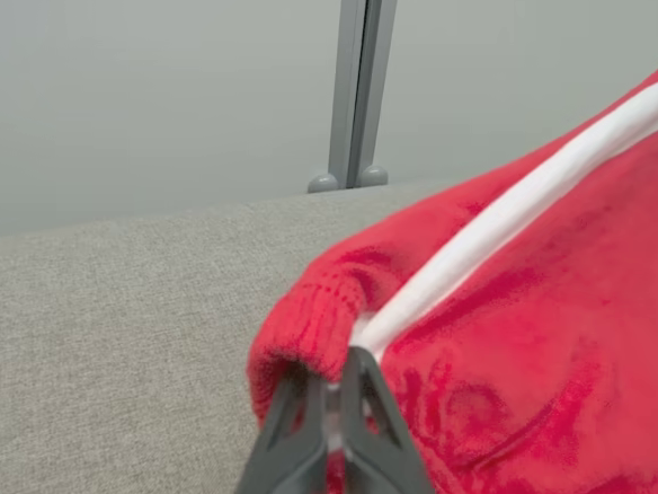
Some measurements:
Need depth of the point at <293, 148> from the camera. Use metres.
0.602 m
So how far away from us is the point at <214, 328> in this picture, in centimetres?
23.2 cm
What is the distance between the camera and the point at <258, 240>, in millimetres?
298 mm
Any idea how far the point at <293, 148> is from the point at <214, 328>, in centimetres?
39.5 cm
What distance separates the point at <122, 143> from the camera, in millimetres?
524 mm
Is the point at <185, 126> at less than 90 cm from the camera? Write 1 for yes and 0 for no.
1
